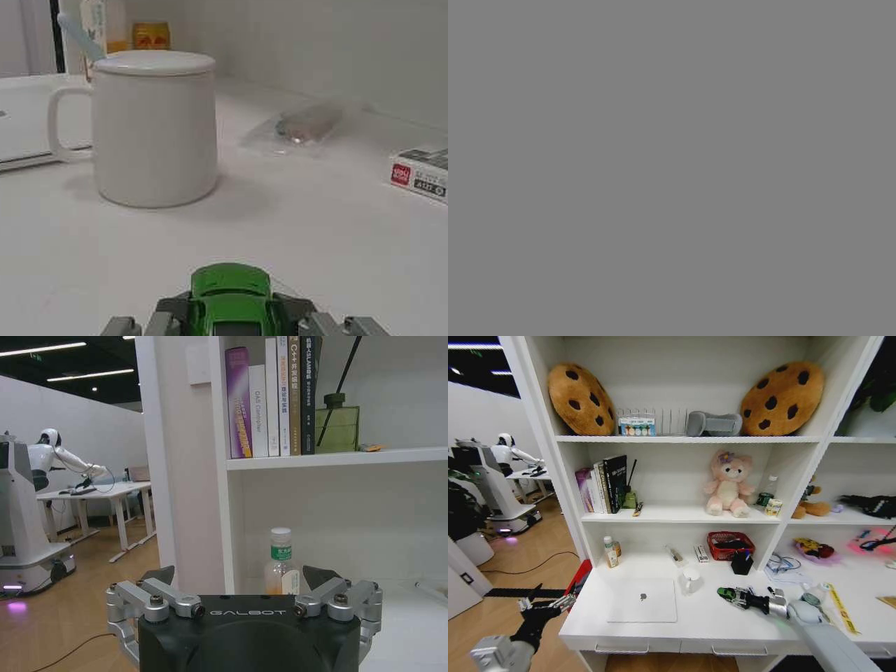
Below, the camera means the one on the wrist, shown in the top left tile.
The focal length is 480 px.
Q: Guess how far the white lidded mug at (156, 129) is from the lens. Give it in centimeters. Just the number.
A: 31.5
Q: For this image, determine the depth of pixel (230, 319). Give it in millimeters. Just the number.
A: 179
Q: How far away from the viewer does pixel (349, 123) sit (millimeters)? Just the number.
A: 556
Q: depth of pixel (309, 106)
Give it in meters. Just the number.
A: 0.577
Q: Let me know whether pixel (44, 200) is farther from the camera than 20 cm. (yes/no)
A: yes
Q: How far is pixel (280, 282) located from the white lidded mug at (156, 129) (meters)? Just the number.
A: 0.131
